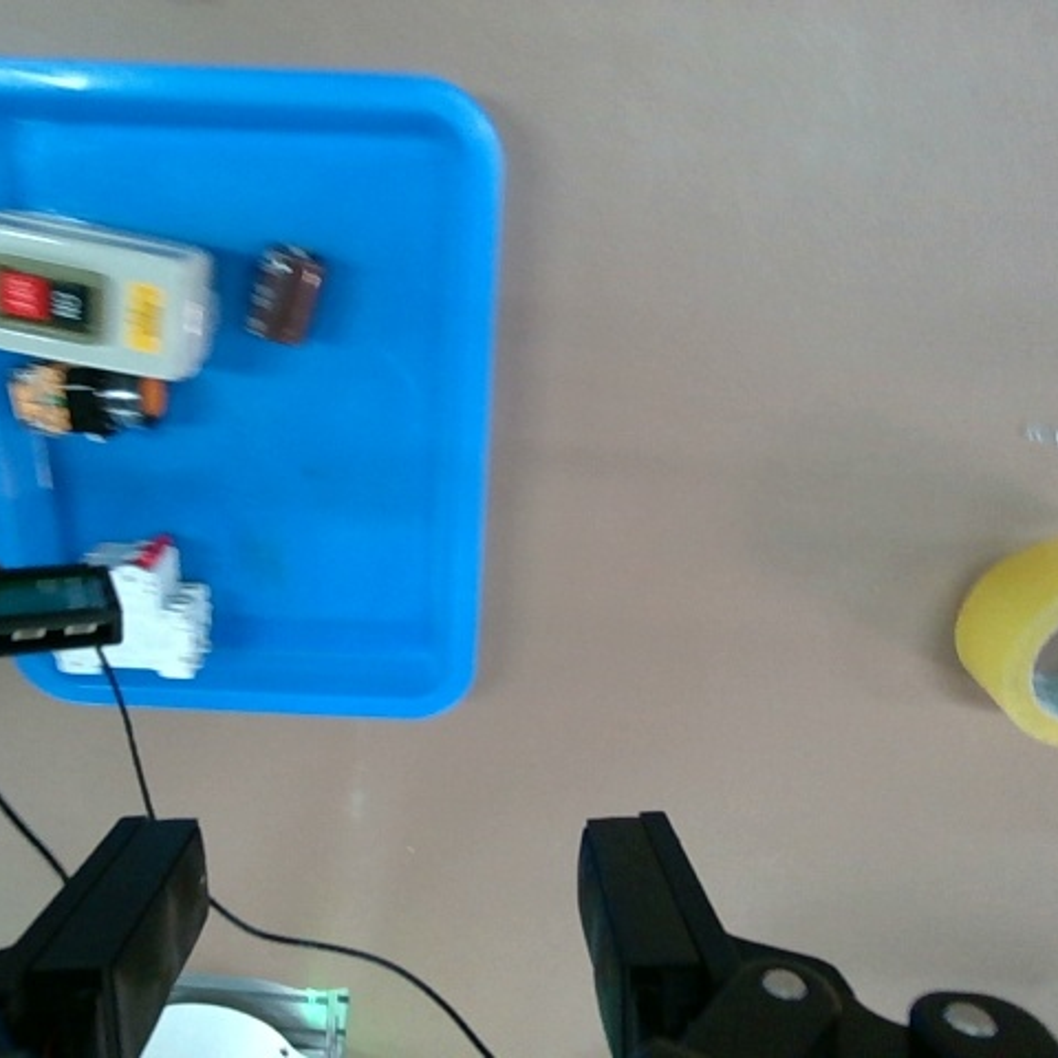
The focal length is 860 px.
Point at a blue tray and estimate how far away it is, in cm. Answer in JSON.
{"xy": [311, 472], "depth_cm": 46.8}
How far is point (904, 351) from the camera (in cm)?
43.2
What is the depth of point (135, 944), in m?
0.130
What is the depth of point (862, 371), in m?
0.437
